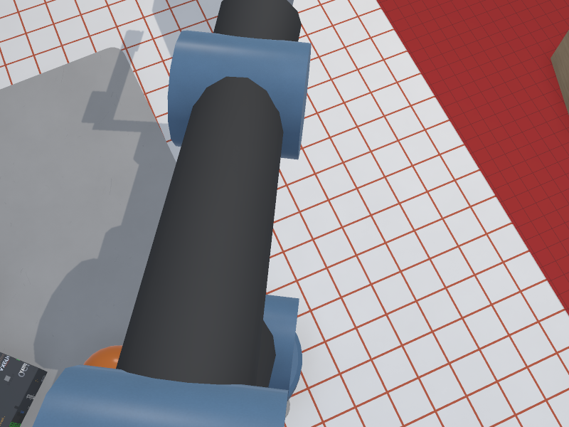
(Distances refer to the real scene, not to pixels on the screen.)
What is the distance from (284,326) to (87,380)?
0.26 meters

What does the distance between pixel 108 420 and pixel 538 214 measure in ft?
5.37

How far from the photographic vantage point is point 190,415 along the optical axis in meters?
0.24

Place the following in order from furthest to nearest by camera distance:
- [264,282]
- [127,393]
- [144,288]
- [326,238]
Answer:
[326,238]
[264,282]
[144,288]
[127,393]

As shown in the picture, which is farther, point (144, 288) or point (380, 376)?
point (380, 376)

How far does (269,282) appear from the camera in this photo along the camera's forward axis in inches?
26.78

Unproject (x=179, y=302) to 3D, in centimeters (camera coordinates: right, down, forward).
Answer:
(-4.6, 3.9, 29.2)

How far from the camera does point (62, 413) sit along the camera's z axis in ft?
0.79

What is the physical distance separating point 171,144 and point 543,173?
1.30 metres

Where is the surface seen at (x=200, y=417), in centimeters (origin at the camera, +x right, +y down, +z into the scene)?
(-3.1, 7.5, 24.1)

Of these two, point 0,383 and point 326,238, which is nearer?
point 0,383

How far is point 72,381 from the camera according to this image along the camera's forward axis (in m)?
0.25

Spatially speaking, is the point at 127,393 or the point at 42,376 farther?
the point at 42,376

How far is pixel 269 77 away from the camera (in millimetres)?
430

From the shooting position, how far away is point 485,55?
74.31 inches

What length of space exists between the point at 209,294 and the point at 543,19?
1.92 m

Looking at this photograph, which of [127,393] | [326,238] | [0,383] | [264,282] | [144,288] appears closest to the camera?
[127,393]

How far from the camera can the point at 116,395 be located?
0.25m

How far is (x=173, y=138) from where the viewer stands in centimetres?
45.7

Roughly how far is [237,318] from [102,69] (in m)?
0.56

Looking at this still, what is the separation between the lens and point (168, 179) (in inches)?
28.40

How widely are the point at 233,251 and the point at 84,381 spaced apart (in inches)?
3.78

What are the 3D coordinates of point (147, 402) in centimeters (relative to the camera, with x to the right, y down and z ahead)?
(-5.1, 7.0, 24.6)
